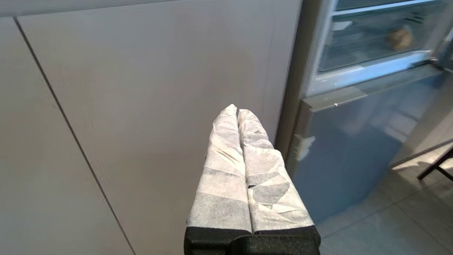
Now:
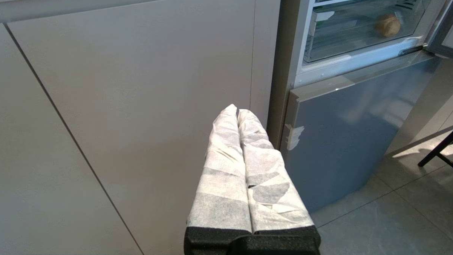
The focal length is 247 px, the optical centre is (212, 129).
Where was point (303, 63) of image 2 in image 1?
[317, 73]
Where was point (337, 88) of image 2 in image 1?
[348, 99]
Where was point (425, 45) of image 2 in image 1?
[433, 59]
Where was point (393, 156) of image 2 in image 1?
[393, 169]
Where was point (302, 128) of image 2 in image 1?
[312, 138]
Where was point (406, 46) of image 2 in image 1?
[415, 60]
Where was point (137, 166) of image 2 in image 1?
[142, 173]
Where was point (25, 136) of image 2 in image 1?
[26, 138]
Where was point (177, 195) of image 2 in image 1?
[180, 204]
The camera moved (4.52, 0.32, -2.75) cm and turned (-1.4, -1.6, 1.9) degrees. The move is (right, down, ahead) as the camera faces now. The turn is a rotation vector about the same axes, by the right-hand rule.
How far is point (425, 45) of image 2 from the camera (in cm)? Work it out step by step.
In image 1: (433, 59)
Lens distortion: too large to triangulate
Estimated depth ≈ 83.4 cm
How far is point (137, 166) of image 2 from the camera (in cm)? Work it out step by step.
In image 1: (142, 173)
Lens distortion: small
With the camera's turn undone = (142, 173) rotated by (1.4, 1.6, -1.9) degrees = (151, 169)
Parallax in x = 151 − 137 = 14 px
Pixels from centre = 151 − 212 = -61 px
Depth = (focal length × move right − pixels from centre × move ahead) ÷ parallax = (247 × 4.52 − (-61) × (-2.75)) ÷ 14 = (1116.44 − 167.75) ÷ 14 = 948.69 ÷ 14 = 67.8 cm
